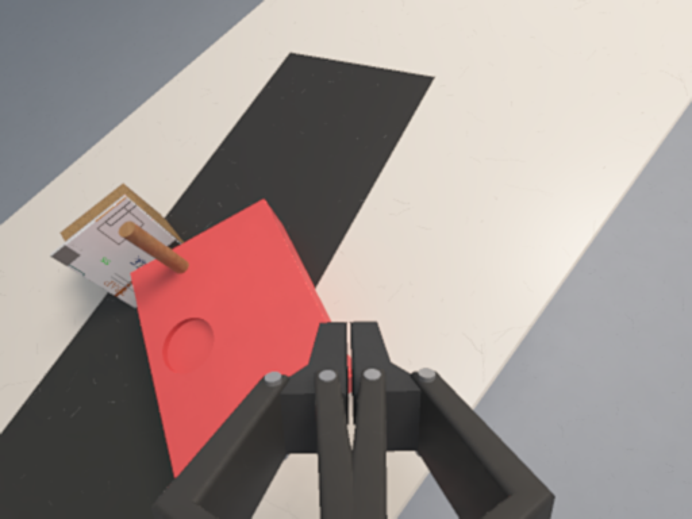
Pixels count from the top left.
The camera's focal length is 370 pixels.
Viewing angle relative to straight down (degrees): 28
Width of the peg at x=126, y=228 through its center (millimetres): 13
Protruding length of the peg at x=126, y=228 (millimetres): 65
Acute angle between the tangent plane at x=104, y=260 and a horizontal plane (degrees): 75
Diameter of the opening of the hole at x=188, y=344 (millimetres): 43
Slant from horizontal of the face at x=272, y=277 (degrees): 0
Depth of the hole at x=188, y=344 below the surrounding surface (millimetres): 6
